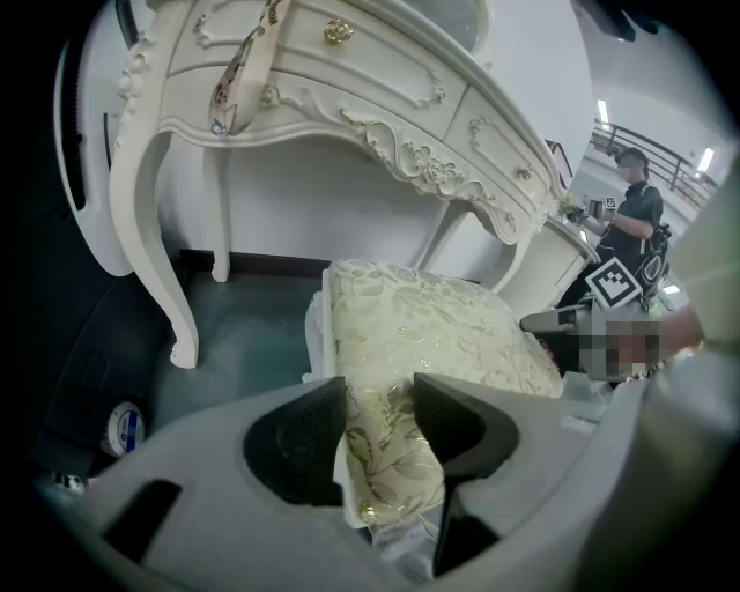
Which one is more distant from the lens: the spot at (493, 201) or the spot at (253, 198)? The spot at (253, 198) is further.
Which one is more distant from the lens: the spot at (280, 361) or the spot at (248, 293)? The spot at (248, 293) is further.
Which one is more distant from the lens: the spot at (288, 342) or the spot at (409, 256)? The spot at (409, 256) is further.
